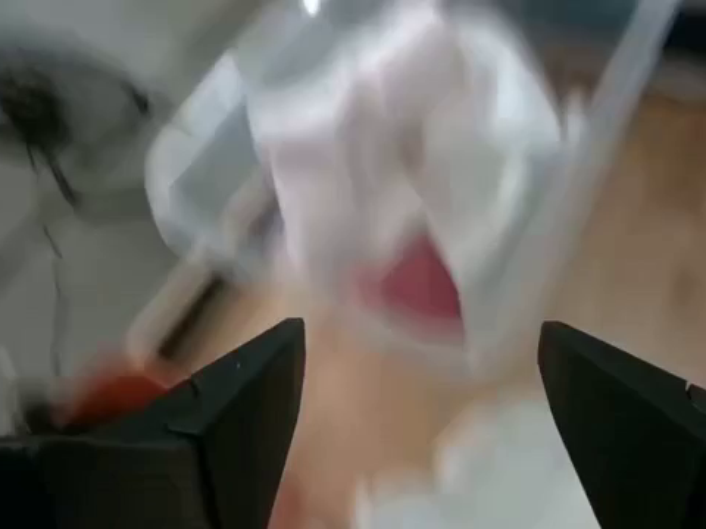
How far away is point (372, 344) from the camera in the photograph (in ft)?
1.111

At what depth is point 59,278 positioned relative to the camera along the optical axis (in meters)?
1.492

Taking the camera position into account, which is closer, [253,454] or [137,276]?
[253,454]

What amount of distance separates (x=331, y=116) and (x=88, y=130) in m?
1.752

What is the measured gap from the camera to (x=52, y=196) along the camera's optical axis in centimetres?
166.0

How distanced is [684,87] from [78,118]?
1861 millimetres

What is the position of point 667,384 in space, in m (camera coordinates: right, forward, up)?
(0.049, 0.071, -0.019)

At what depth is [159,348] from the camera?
0.375 m

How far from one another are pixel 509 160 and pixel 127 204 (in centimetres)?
154.1

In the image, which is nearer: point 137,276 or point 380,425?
point 380,425

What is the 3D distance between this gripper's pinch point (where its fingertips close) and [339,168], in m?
0.159

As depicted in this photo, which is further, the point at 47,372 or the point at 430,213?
the point at 47,372

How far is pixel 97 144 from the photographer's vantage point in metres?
1.718

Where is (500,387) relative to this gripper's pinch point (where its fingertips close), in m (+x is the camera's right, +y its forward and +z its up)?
(0.080, 0.198, -0.061)

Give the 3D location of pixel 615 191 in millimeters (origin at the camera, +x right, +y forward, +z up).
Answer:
(199, 347, 55)

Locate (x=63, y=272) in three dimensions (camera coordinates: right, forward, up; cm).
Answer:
(-87.7, 150.0, -2.5)

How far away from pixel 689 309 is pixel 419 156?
0.208 meters

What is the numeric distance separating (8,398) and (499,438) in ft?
4.890

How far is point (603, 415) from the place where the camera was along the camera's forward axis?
77 millimetres

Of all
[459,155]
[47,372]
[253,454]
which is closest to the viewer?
[253,454]

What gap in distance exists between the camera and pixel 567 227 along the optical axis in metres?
0.344

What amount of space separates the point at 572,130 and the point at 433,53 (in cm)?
9.4

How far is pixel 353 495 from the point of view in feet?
0.978

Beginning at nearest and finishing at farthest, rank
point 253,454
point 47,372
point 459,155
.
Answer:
point 253,454 → point 459,155 → point 47,372

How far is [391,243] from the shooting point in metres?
0.265

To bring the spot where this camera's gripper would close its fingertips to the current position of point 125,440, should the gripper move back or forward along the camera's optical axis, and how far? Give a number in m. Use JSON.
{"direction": "back", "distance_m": 0.049}

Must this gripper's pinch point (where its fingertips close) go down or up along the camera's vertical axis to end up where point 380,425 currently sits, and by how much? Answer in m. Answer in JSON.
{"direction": "down", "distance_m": 0.086}
